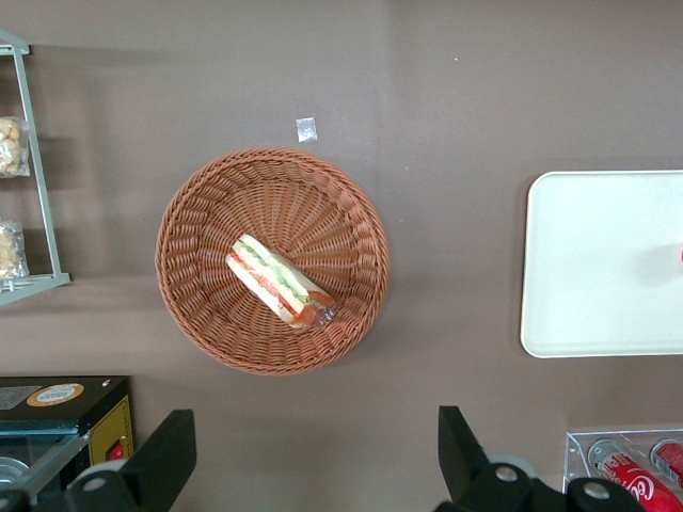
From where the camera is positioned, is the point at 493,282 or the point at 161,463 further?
the point at 493,282

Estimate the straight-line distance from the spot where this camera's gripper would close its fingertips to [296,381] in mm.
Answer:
465

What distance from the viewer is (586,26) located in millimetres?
535

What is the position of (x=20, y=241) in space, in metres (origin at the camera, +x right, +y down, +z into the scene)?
(-0.384, -0.025, 0.488)

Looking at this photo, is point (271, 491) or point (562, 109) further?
point (271, 491)

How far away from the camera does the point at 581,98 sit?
0.549 meters

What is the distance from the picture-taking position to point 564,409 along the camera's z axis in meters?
0.620

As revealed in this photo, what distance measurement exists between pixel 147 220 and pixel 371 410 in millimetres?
421

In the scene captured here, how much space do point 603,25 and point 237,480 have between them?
0.822 metres

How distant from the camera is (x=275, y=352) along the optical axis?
564 millimetres

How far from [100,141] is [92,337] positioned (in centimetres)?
27.7

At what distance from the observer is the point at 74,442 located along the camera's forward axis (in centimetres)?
47.3

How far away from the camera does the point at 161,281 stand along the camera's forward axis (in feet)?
1.724

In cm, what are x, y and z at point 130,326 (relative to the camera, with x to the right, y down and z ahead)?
(-30.8, 9.3, 59.2)

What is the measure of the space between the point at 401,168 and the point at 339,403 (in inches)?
13.88

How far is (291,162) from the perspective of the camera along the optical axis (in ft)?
1.663

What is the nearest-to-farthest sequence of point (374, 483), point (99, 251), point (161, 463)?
point (161, 463)
point (99, 251)
point (374, 483)

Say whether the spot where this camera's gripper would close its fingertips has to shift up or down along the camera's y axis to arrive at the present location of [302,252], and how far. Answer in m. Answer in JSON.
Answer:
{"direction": "up", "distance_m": 0.066}

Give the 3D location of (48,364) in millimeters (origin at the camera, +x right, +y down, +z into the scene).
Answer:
(-433, 149, 601)

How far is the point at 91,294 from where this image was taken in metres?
0.585

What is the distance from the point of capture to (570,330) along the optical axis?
59.6 centimetres

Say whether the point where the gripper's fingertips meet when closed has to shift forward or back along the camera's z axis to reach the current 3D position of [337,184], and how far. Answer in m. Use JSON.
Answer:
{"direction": "forward", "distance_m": 0.343}

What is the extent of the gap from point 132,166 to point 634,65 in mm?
681

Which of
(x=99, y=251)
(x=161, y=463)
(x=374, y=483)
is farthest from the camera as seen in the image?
(x=374, y=483)

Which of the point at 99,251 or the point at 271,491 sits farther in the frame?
the point at 271,491

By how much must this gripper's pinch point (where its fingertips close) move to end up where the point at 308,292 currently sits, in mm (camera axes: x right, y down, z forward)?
(-28, -18, 306)

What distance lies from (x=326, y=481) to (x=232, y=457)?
0.149m
